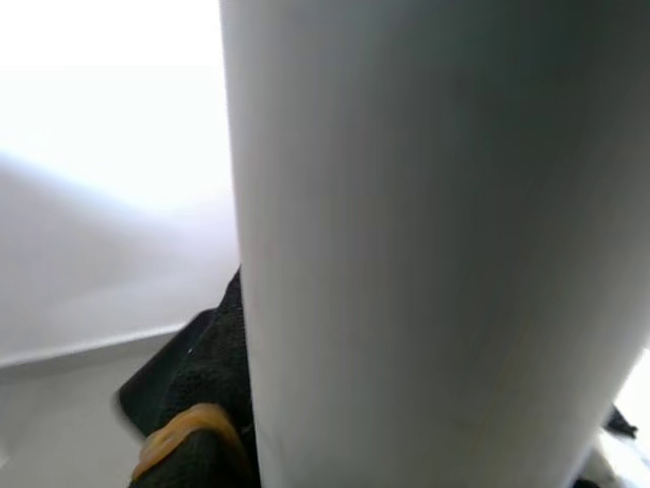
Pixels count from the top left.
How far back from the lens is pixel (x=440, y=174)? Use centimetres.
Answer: approx. 4.6cm
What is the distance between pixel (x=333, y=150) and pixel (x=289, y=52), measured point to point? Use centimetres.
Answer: approx. 1.2cm
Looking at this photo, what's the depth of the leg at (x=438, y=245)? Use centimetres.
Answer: approx. 4.9cm
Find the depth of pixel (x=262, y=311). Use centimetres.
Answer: approx. 6.2cm
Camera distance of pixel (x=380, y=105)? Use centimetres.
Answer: approx. 4.5cm
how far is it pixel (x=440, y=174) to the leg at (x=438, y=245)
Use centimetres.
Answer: approx. 0.9cm
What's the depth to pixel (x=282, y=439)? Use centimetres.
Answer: approx. 6.5cm
